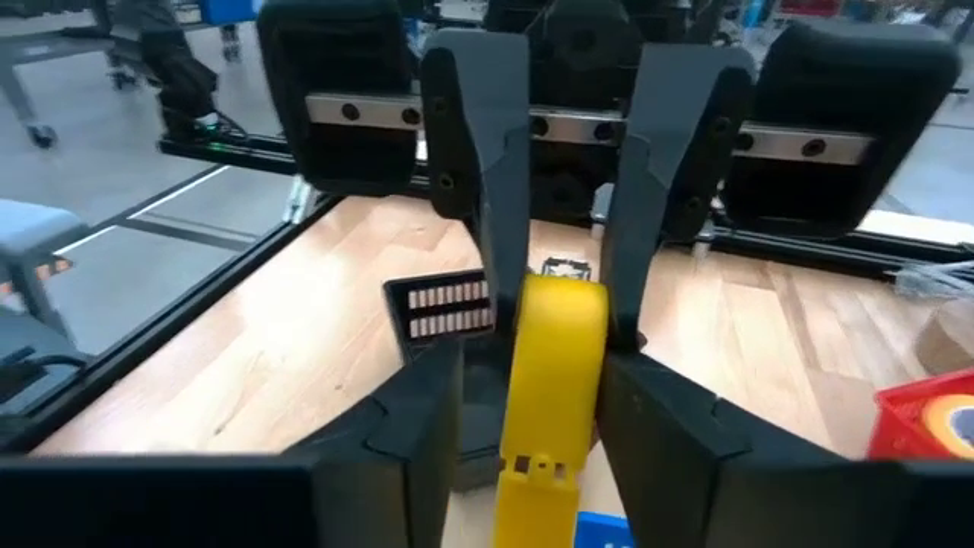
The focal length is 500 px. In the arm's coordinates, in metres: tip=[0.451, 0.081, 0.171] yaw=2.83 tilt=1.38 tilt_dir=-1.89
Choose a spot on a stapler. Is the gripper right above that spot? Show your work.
Stapler: pixel (551, 373)
Where the gripper would land: (532, 357)
Offset right in the picture: about 0.002 m
Offset up in the picture: about -0.012 m
Picture right, in the arm's axes = (cos(yaw), sin(yaw)) = (cos(2.83), sin(2.83)) = (-0.952, 0.307)
Picture up, in the arm's axes = (-sin(yaw), cos(yaw)) = (-0.307, -0.952)
Move = offset right * picture right + offset up * picture up = 0.002 * (-0.952, 0.307) + (-0.012) * (-0.307, -0.952) = (0.002, 0.012) m
Target = tip + move = (0.451, 0.081) + (0.002, 0.012) = (0.453, 0.093) m
Length of the move = sqrt(0.002^2 + 0.012^2) = 0.012 m
Lined up (within 0.02 m)? 0.012 < 0.02, so yes
